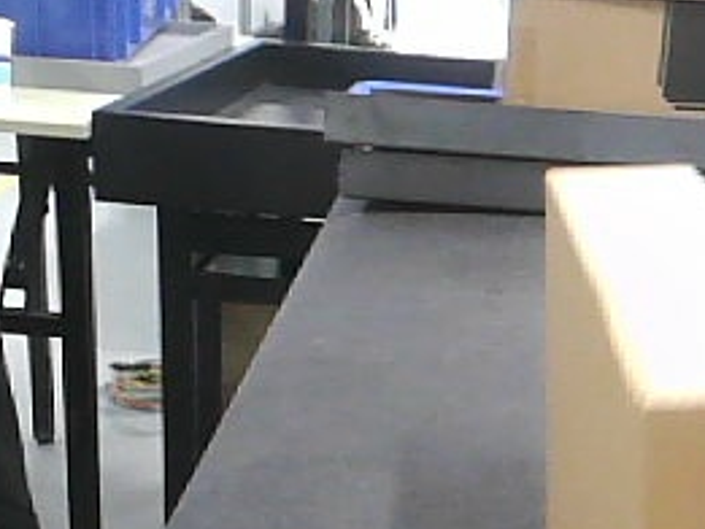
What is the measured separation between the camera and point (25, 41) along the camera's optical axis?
176.7 cm

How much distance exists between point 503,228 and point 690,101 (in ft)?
0.59

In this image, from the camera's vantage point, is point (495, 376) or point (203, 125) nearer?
point (495, 376)

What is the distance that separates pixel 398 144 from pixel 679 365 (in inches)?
28.97

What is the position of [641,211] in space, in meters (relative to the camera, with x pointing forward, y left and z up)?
(0.431, -0.095, 0.018)

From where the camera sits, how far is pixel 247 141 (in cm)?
148.9

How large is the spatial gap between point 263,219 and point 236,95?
0.39 meters

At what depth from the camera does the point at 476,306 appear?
2.688ft

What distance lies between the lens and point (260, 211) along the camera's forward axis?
152.9 cm

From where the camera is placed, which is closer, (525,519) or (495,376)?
(525,519)

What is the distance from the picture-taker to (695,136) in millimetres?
993

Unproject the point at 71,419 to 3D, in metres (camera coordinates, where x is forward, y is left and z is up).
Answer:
(1.654, 0.338, -0.190)

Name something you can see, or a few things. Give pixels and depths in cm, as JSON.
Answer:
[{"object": "package", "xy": [700, 462], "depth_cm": 28.4}]

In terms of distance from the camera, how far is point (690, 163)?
1.00 metres

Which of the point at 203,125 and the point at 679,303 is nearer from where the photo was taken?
the point at 679,303

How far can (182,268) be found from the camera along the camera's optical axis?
1629mm

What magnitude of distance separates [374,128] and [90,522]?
0.88 metres

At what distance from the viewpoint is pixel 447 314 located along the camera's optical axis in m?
0.80
